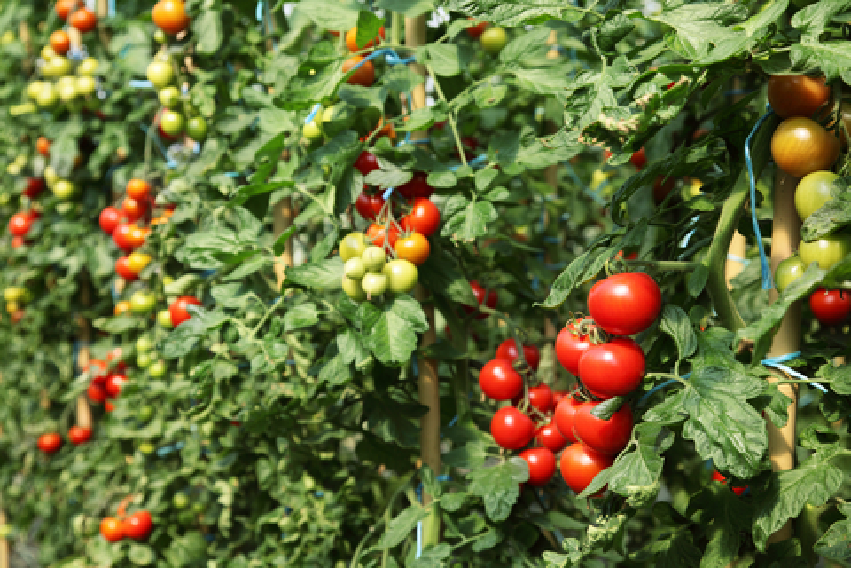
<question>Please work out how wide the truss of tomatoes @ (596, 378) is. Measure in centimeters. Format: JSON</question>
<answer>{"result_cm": 13.9}</answer>
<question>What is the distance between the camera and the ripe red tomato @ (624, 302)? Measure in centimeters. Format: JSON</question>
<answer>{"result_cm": 81.8}</answer>
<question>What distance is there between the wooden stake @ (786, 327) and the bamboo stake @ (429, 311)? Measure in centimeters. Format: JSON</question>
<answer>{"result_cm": 45.4}</answer>
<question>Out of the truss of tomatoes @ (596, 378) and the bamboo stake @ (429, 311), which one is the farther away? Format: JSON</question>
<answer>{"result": "bamboo stake"}</answer>
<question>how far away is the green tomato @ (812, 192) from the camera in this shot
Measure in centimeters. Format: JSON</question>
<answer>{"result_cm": 81.4}</answer>
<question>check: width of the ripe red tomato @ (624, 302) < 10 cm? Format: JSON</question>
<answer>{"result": true}</answer>
